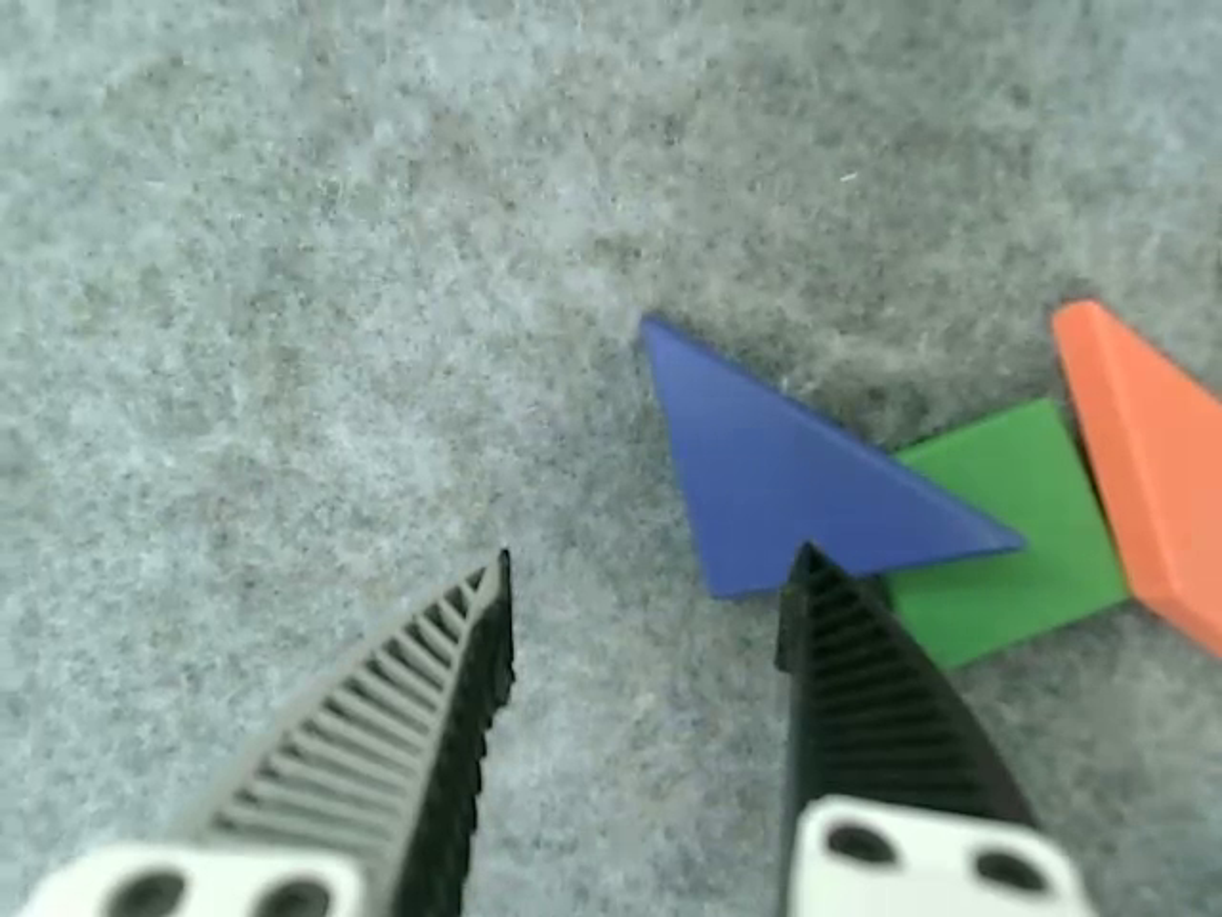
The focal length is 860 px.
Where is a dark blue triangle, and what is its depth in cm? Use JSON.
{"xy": [774, 478], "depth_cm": 13.6}
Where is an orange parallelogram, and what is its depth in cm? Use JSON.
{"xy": [1152, 421], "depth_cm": 13.4}
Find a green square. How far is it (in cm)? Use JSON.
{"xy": [1012, 463], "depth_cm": 13.9}
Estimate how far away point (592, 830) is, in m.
0.153
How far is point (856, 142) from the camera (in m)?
0.150
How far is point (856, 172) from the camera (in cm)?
15.0
